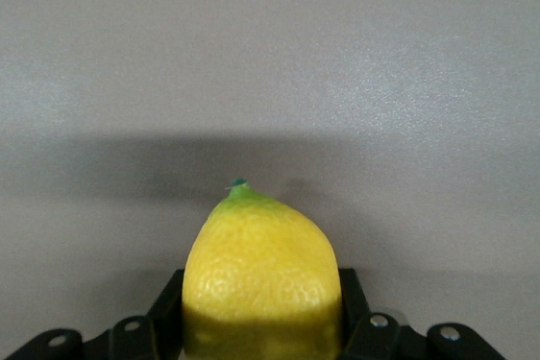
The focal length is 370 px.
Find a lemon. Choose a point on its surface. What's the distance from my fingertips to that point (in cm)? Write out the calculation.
Where the fingertips would meet: pixel (266, 283), depth ~ 16.4 cm
Lemon: pixel (261, 293), depth ~ 11.7 cm
Forward = object depth - fingertip depth = 11.7 - 16.4 = -4.7 cm
Right of the fingertips ~ 0.2 cm
Down from the fingertips ~ -1.4 cm
Straight-line distance = sqrt(forward**2 + right**2 + down**2) = sqrt((-4.7)**2 + 0.2**2 + (-1.4)**2) = 4.9 cm
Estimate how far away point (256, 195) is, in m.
0.150
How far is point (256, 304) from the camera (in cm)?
11.6
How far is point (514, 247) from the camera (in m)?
0.165
